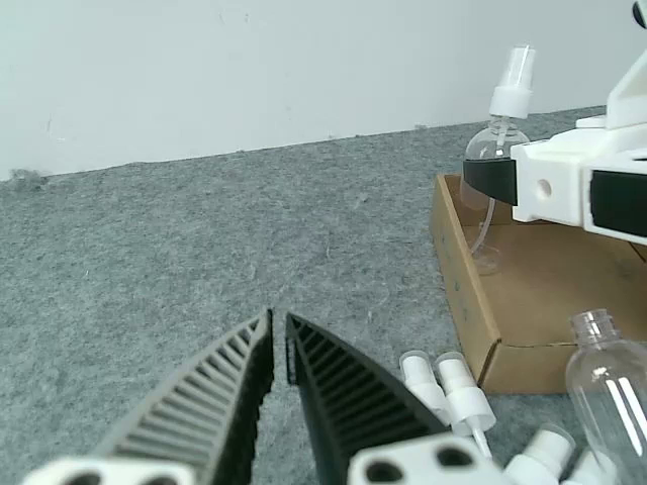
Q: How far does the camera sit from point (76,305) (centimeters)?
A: Around 34.3 centimeters.
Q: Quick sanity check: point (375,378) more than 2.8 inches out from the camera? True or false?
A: True.
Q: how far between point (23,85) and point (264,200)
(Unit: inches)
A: Around 11.4 inches.
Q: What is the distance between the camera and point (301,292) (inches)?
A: Around 13.5 inches.
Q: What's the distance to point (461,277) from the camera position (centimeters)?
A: Around 29.8 centimeters.
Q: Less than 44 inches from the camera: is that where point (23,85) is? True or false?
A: True.
